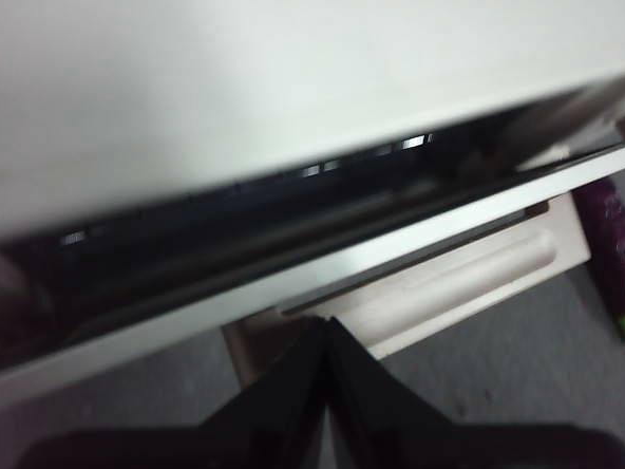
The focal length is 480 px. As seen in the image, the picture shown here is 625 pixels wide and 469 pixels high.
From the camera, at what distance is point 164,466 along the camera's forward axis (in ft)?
0.173

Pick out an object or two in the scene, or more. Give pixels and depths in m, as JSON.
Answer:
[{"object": "handle", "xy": [454, 289], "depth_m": 0.166}]

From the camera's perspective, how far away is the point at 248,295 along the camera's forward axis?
11.4cm

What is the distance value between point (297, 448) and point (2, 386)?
62 mm

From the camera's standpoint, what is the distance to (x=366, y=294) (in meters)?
0.154

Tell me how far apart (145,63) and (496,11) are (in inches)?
4.47

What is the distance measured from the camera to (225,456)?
0.176ft

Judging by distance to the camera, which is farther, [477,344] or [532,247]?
[477,344]

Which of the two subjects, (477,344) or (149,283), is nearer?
(149,283)

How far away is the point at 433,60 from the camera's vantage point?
14.5 centimetres

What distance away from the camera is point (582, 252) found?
0.611 feet

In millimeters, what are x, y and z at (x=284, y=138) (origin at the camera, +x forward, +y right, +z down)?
(125, -7, -25)

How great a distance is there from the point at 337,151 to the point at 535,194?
0.205 feet

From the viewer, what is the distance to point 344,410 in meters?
0.092

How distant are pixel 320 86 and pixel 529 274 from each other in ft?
0.347

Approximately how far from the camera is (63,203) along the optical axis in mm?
107

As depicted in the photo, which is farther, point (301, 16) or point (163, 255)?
point (163, 255)

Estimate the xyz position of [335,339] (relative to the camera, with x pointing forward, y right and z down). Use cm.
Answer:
(11.4, 0.5, 2.5)
